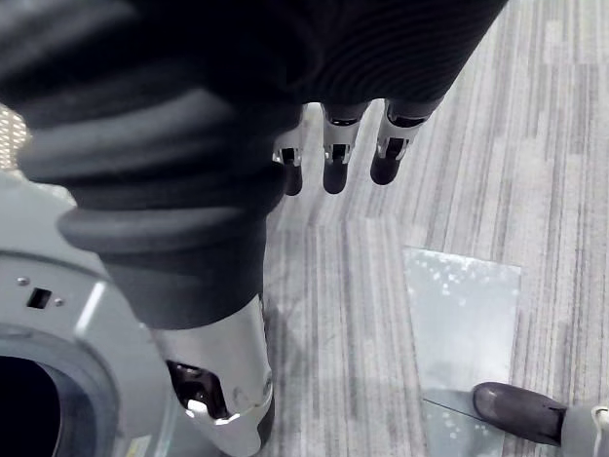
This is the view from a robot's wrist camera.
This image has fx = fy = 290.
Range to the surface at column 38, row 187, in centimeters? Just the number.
24.4
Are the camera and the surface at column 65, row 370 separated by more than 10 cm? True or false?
True.
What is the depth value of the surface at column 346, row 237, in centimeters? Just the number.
65.7
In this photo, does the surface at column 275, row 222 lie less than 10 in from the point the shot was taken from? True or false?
False.
